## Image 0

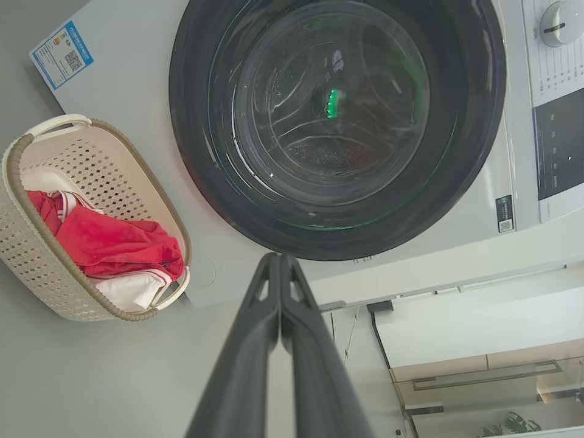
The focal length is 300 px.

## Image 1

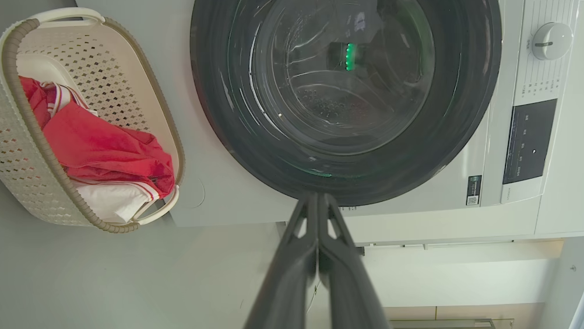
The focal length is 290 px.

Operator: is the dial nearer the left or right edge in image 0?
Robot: right
